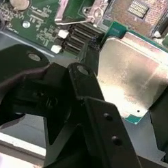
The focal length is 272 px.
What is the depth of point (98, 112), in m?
0.088
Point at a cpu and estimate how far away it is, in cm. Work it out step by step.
Location: (136, 72)
Edges: (99, 57), (161, 92)
Size in pixels = sqrt((161 - 99)**2 + (92 - 57)**2) = 71 px
Physical size ~ 4.0 cm
Distance from the camera = focal length * physical size / size in pixels = 272 * 4.0 / 71 = 15.3 cm
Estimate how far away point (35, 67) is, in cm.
10.2
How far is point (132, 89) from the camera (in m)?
0.152
